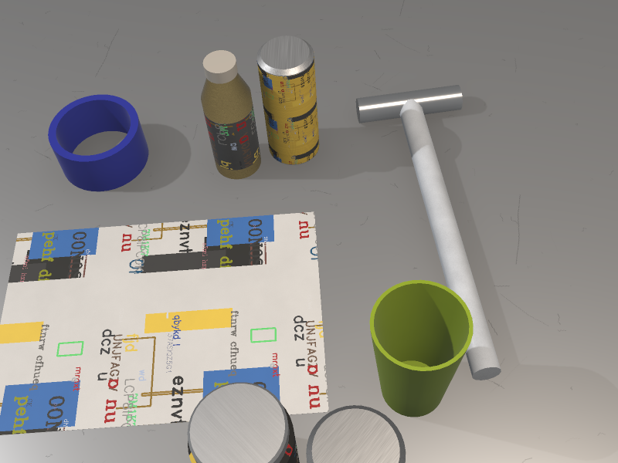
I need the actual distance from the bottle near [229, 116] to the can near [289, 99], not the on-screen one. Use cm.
Approximately 5.8 centimetres
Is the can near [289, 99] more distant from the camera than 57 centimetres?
Yes
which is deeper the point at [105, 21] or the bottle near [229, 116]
The point at [105, 21]
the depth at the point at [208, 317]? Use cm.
Approximately 72.1 centimetres
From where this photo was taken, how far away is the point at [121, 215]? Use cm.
Approximately 79.3 centimetres
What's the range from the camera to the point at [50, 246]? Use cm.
Approximately 77.6 centimetres
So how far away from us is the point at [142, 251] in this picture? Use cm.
Approximately 76.7 centimetres
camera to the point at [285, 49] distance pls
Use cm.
Approximately 72.6 centimetres
